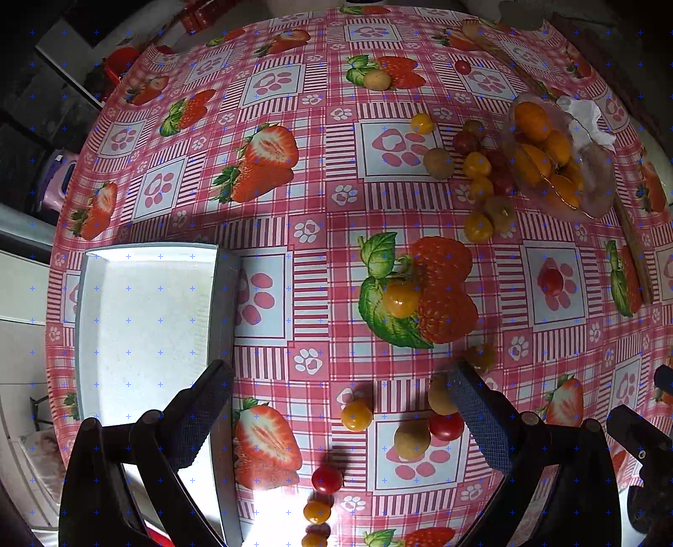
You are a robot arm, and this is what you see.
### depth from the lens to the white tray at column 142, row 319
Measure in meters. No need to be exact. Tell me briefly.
Roughly 0.19 meters.

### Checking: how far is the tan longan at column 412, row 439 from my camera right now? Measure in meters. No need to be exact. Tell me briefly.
Around 0.14 meters.

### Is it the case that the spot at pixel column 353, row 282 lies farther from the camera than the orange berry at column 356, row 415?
Yes

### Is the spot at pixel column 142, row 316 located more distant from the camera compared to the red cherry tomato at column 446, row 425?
Yes

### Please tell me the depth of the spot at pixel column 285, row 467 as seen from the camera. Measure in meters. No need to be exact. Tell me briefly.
Close to 0.16 meters.

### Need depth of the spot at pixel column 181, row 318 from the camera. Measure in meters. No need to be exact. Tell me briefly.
Its depth is about 0.19 meters.

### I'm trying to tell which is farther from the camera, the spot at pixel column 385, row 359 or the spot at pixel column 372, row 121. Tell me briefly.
I'd go with the spot at pixel column 372, row 121.

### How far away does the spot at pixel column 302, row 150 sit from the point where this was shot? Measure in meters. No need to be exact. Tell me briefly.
0.20 meters from the camera.

